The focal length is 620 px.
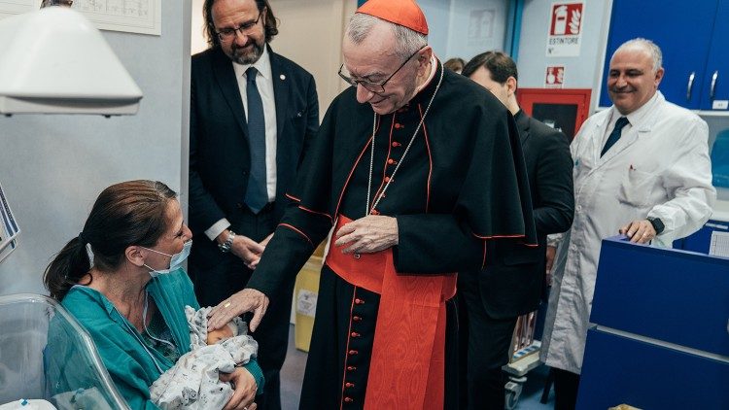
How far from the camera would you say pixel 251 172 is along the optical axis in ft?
7.25

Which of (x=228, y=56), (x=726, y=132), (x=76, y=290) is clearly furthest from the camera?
(x=726, y=132)

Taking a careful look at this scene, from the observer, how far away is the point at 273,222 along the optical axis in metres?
2.30

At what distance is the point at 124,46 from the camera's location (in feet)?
5.94

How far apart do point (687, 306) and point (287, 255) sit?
3.88 ft

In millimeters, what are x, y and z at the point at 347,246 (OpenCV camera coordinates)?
(-41, 100, 1499)

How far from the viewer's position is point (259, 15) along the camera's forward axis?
2.18 m

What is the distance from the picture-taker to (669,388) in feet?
6.11

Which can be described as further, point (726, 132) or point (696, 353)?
point (726, 132)

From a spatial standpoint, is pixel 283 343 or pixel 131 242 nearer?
pixel 131 242

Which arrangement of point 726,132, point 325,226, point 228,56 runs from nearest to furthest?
point 325,226 < point 228,56 < point 726,132

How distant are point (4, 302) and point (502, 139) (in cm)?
122

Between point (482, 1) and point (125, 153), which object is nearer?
point (125, 153)

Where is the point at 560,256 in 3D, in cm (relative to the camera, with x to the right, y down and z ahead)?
(90, 24, 283)

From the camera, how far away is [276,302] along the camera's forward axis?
2314 mm

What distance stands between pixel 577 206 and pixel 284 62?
139cm

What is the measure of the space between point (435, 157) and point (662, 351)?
38.2 inches

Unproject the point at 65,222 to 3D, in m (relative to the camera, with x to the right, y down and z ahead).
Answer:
(-0.86, 0.05, 1.77)

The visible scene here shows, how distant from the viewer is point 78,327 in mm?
1249

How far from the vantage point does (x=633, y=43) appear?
8.43ft

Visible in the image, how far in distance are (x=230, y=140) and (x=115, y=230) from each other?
78 cm

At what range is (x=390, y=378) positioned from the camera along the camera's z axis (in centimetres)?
160

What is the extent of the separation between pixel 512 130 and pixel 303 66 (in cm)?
253
